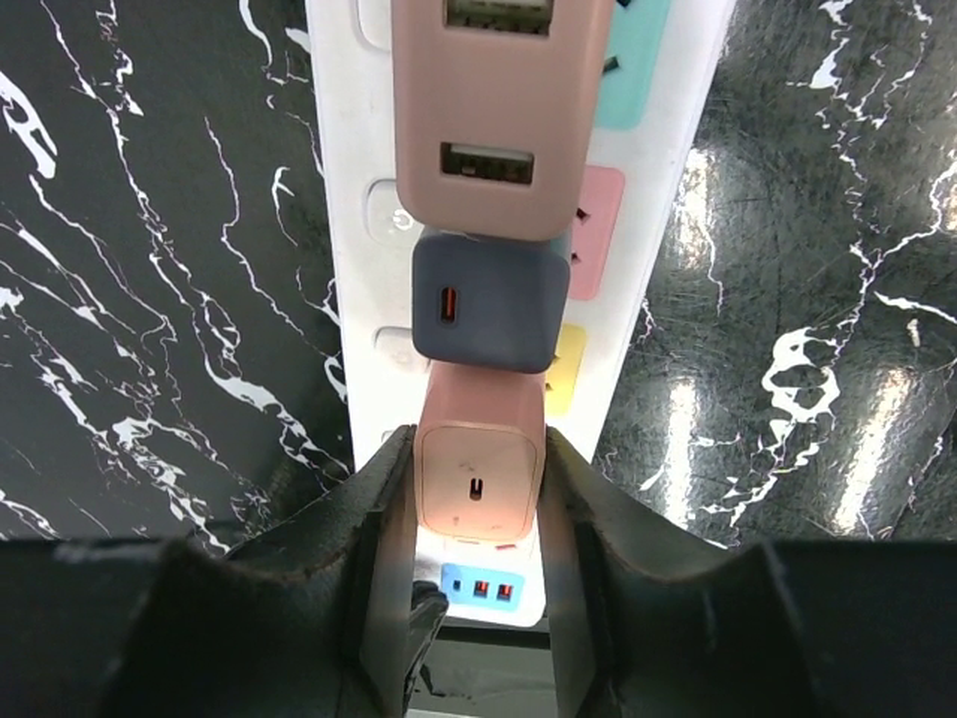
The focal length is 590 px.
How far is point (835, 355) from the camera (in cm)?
19.3
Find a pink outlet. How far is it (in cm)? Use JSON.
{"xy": [603, 186], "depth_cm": 12.8}
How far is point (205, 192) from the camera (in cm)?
19.2
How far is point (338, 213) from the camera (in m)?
0.142
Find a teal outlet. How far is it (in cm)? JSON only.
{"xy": [639, 21], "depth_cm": 10.7}
